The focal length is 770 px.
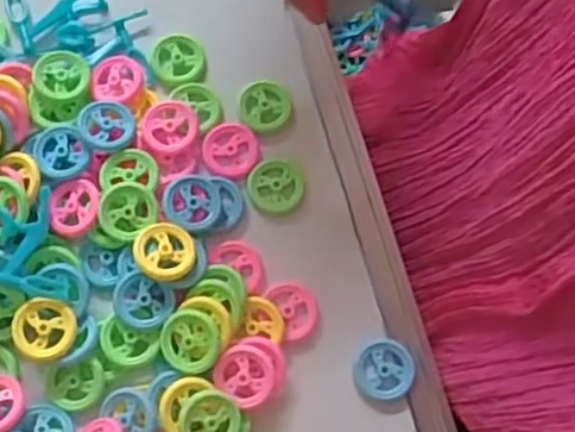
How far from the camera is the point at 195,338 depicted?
363 mm

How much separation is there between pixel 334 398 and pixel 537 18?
7.93 inches

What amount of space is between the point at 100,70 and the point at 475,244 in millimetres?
212

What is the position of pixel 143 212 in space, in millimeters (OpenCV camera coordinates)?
(-72, -2, 382)

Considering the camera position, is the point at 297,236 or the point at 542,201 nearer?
the point at 542,201

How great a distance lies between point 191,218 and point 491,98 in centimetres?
15.9

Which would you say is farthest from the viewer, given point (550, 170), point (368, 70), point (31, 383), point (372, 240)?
point (368, 70)

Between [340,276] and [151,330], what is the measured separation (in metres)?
0.099

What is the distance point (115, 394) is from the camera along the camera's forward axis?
0.360 m

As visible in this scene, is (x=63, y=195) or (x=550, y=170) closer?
(x=550, y=170)

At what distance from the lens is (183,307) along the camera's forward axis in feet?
1.201

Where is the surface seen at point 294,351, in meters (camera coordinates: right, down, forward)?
(0.003, 0.067, 0.380)

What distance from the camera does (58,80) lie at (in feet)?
1.292

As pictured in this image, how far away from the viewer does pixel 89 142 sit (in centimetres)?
38.3

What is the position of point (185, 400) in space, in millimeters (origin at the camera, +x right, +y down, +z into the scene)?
(-47, 85, 353)

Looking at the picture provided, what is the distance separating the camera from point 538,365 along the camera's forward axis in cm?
34.2

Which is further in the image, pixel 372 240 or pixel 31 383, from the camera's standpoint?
pixel 372 240

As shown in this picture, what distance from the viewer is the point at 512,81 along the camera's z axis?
1.230 feet

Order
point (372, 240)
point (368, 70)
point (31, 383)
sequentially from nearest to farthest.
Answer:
1. point (31, 383)
2. point (372, 240)
3. point (368, 70)

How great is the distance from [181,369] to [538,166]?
0.185 m

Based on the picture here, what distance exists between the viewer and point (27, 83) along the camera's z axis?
397 mm

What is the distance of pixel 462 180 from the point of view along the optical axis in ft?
1.281

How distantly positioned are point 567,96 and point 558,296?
82 millimetres
